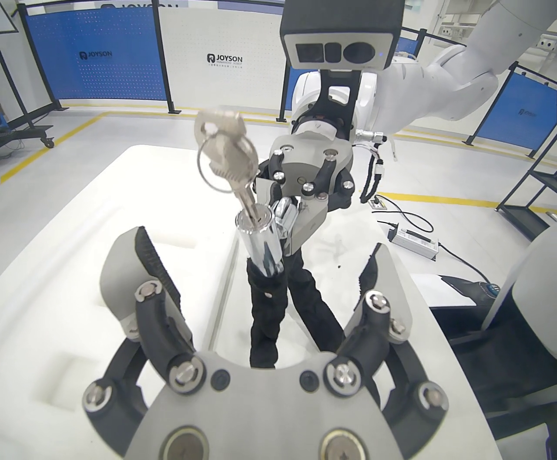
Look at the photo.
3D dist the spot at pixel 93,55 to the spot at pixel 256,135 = 2.209 metres
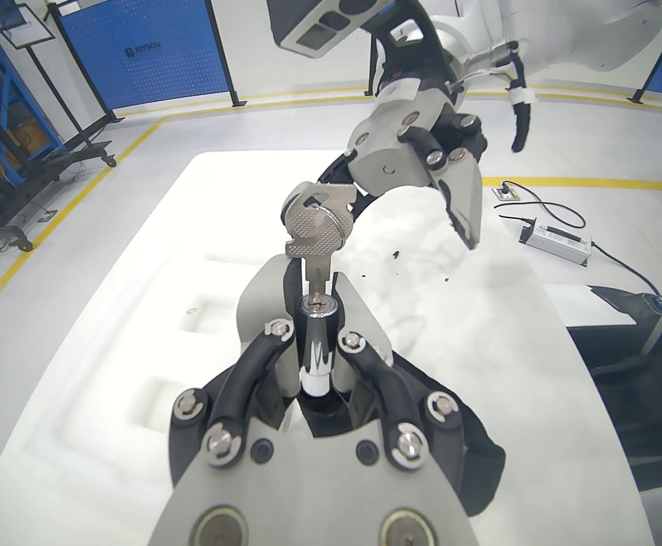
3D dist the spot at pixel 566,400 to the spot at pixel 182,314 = 0.399 metres
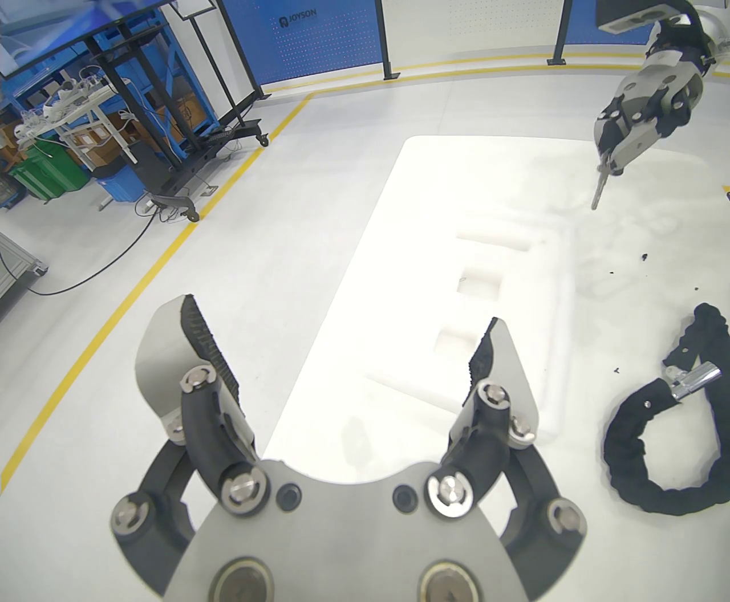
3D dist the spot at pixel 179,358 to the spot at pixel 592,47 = 3.562 metres
